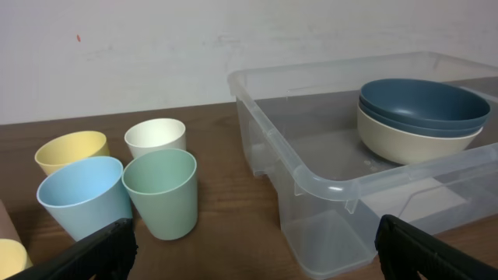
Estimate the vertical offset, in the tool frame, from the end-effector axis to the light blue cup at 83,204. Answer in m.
0.083m down.

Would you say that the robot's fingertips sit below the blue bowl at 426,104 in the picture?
Yes.

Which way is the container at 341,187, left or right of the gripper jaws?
Right.

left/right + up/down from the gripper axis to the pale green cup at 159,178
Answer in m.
0.111m to the left / 0.106m down.

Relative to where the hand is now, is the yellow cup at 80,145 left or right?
Left.

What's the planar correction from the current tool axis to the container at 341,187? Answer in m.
0.059m to the right / 0.026m down.

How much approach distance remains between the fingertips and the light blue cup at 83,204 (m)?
0.110m.

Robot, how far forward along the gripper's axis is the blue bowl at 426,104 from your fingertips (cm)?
33.2cm.

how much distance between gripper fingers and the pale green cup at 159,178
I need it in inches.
9.5in.

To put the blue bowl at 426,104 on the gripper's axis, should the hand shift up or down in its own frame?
Down.

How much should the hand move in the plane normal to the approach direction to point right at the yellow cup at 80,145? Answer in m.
0.228m to the left / 0.081m down.

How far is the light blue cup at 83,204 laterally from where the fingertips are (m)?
0.153m to the left.

